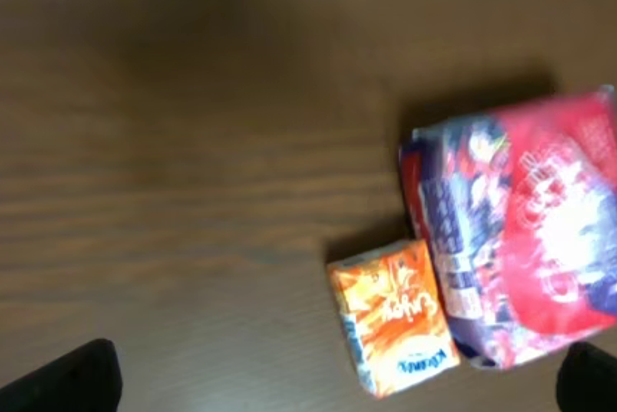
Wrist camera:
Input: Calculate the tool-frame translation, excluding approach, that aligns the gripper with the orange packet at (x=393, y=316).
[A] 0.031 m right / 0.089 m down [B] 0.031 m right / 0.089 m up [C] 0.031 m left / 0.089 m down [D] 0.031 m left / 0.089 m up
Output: [A] 0.031 m right / 0.089 m down
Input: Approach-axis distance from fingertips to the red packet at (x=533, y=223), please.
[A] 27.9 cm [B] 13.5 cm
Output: [B] 13.5 cm
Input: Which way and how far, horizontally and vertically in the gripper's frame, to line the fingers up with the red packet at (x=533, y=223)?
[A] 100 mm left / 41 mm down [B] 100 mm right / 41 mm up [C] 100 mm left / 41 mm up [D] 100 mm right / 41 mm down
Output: [D] 100 mm right / 41 mm down
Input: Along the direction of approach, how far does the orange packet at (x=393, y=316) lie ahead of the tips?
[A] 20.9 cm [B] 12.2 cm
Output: [B] 12.2 cm
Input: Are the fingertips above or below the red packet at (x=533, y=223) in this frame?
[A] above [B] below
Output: [B] below
